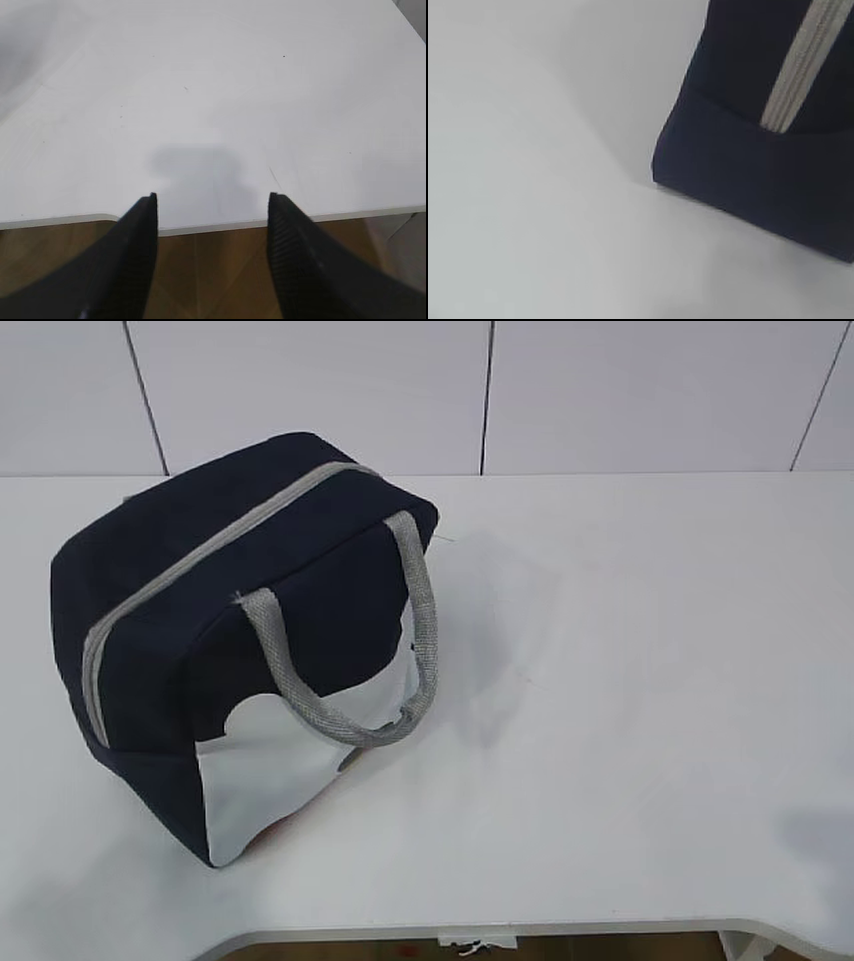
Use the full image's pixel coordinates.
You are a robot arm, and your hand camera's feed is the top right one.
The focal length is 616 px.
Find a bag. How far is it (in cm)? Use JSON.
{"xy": [785, 92], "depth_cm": 31.5}
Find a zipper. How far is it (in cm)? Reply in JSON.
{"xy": [815, 35], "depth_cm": 28.9}
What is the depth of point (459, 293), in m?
0.38
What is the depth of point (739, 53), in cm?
33.1
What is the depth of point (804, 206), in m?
0.37
